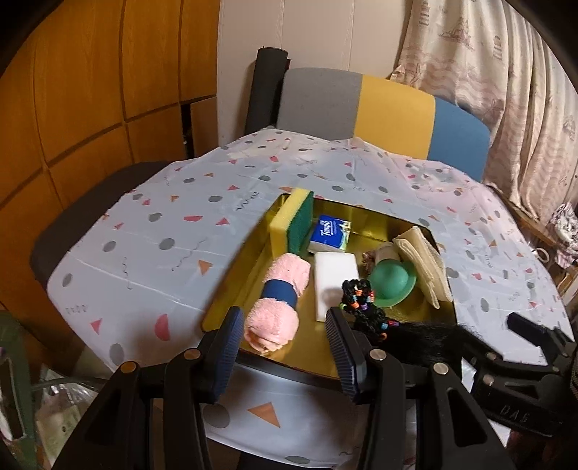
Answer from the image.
Of pixel (x=465, y=267) and pixel (x=234, y=287), the camera is farther from pixel (x=465, y=267).
The depth of pixel (x=442, y=142) is 76.3 cm.
Measured from the camera, pixel (x=373, y=91) is 76.2 cm away.
Of pixel (x=225, y=340) and pixel (x=185, y=189), the camera is farther from pixel (x=185, y=189).
Looking through the camera, pixel (x=205, y=264) is about 31.4 cm away.
Measured point to point, pixel (x=373, y=91) and pixel (x=442, y=142) are 40.5 cm apart.
